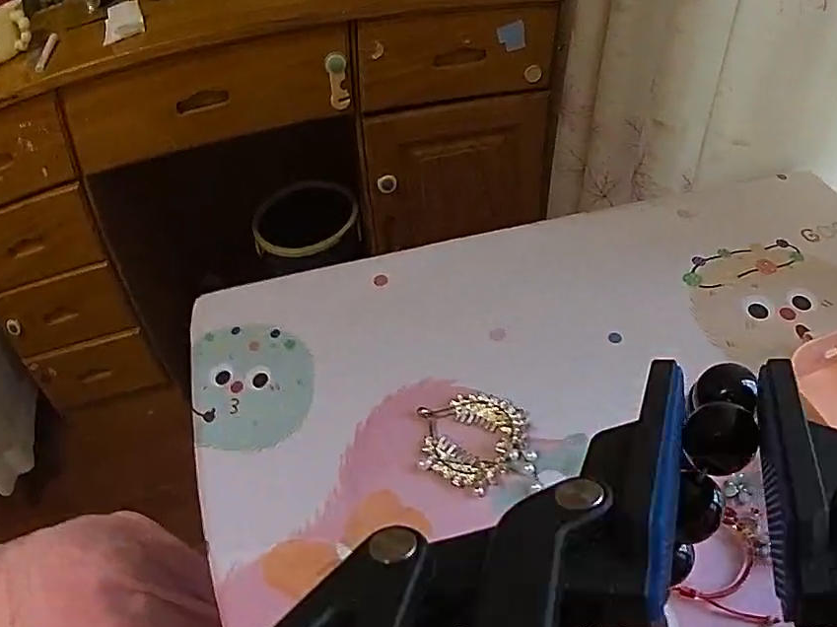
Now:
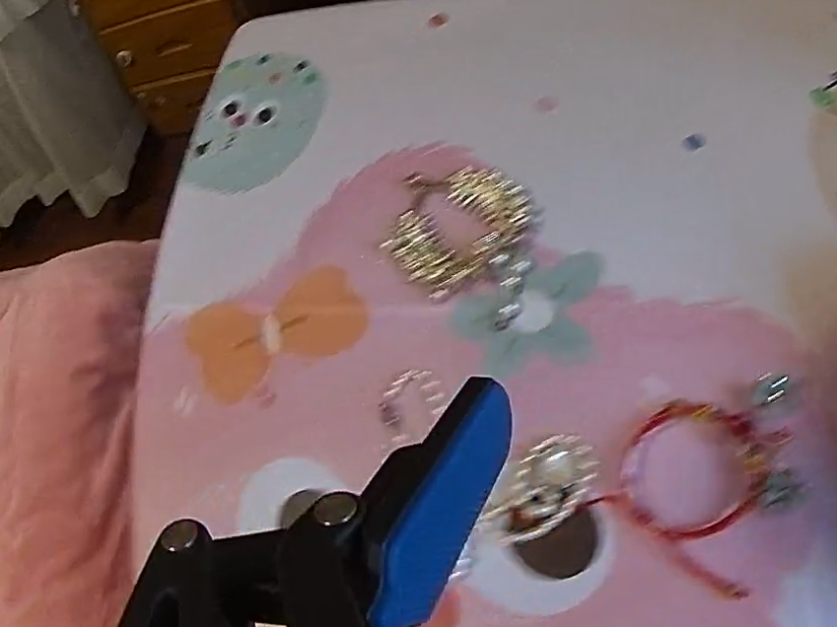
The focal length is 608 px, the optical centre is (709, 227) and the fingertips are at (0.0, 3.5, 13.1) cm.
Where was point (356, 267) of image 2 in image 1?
[402, 487]
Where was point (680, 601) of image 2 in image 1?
out of view
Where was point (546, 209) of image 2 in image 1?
[530, 412]
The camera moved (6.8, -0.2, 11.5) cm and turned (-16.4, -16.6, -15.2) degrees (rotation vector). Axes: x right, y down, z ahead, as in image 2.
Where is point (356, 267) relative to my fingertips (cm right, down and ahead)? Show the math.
Match in image 1: (402, 487)
Lens distortion: too large to triangulate
Depth: about 27.1 cm
Right of the camera: about -17.9 cm
Down from the camera: about 2.1 cm
From the fingertips = (right, down, depth) - fingertips = (-17.9, 2.1, 27.1) - (0.0, 3.5, 13.1) = (-17.9, -1.4, 14.0) cm
Between the fingers? no
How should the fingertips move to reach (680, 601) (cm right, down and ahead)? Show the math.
Match in image 1: out of view, so can't triangulate
Depth: about 22.2 cm
Right of the camera: about -1.2 cm
Down from the camera: about 15.9 cm
From the fingertips = (right, down, depth) - fingertips = (-1.2, 15.9, 22.2) - (0.0, 3.5, 13.1) = (-1.2, 12.4, 9.1) cm
Between the fingers? no
